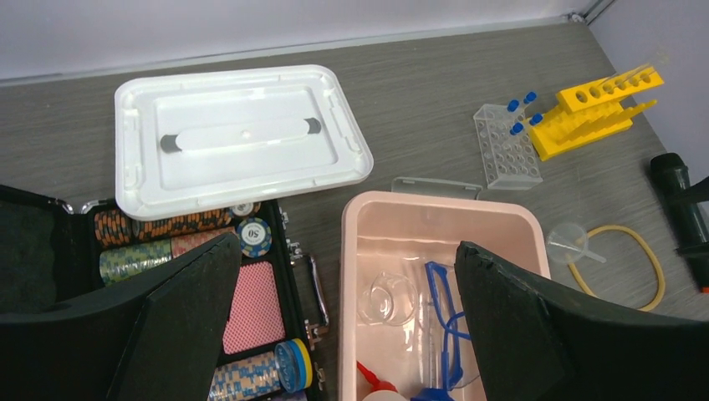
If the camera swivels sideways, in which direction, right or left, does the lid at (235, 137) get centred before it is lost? left
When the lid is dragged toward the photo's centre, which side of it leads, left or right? right
